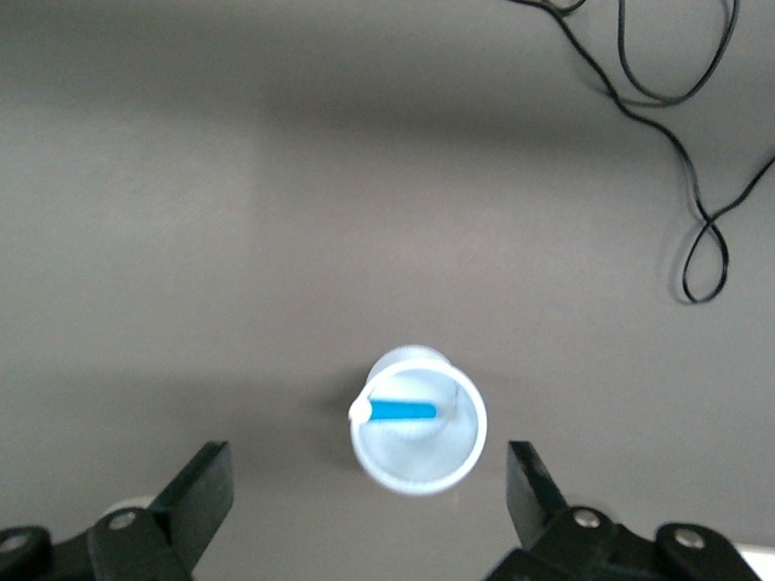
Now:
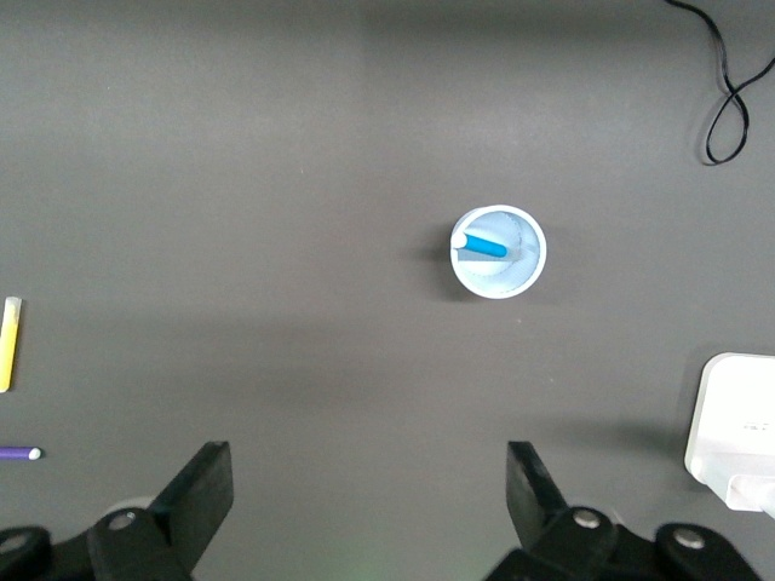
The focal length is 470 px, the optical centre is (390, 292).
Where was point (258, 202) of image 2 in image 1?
[108, 327]
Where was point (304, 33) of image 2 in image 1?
[186, 118]
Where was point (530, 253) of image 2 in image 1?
[467, 419]
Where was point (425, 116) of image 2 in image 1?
[336, 228]
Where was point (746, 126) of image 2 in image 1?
[726, 261]
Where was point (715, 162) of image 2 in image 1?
[693, 301]
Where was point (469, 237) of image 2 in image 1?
[376, 405]
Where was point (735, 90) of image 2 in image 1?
[711, 218]
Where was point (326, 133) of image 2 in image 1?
[206, 242]
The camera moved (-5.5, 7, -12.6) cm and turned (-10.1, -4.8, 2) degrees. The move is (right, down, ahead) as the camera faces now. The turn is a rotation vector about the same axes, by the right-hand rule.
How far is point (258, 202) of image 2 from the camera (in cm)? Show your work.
Same point in image 1: (108, 327)
Lens distortion: small
Without the rotation = (108, 327) rotated by (10.1, 4.8, -2) degrees = (159, 253)
Disparity in x = 159 − 258 = -99 px
Pixels from centre = 159 − 390 = -231 px
Depth = (focal length × move right − pixels from centre × move ahead) ÷ disparity = (470 × (-5.5) − (-231) × (-12.6)) ÷ (-99) = (-2585 − 2910.6) ÷ (-99) = -5495.6 ÷ (-99) = 55.5 cm
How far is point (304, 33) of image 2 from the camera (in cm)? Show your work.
Same point in image 1: (186, 118)
Lens distortion: small
Without the rotation = (186, 118) rotated by (10.1, 4.8, -2) degrees = (209, 31)
Disparity in x = 209 − 304 = -95 px
Pixels from centre = 209 − 390 = -181 px
Depth = (focal length × move right − pixels from centre × move ahead) ÷ disparity = (470 × (-5.5) − (-181) × (-12.6)) ÷ (-95) = (-2585 − 2280.6) ÷ (-95) = -4865.6 ÷ (-95) = 51.2 cm
